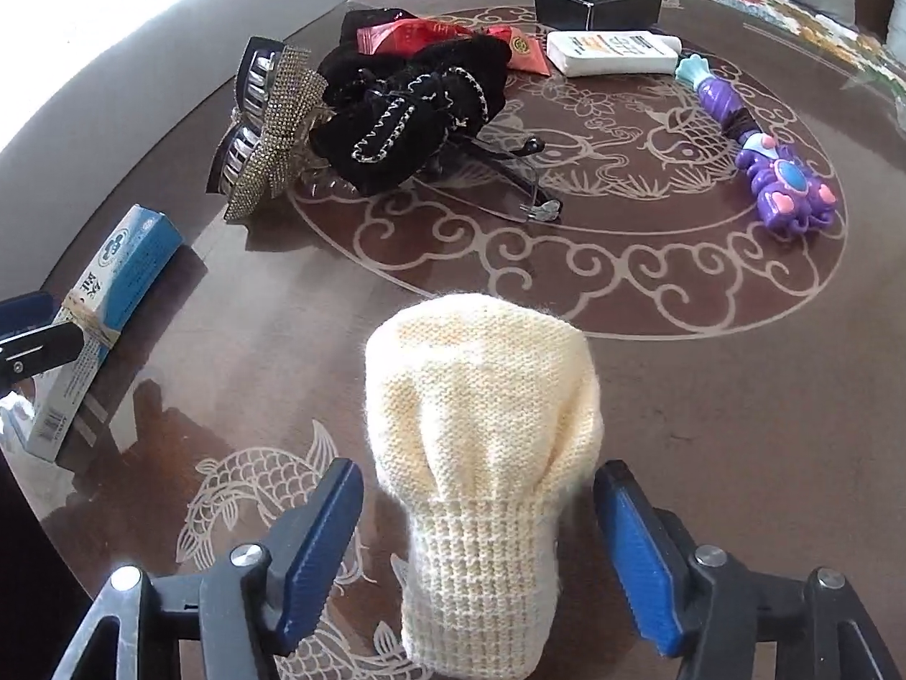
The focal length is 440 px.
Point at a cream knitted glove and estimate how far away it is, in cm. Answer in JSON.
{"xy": [485, 422], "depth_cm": 10.0}
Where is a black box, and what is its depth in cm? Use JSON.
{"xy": [612, 3], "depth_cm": 24.4}
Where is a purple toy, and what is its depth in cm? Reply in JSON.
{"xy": [792, 198], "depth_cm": 16.3}
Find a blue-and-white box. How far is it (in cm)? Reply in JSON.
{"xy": [137, 249], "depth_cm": 16.7}
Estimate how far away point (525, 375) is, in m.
0.104
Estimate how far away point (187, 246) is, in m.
0.196
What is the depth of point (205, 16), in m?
0.226
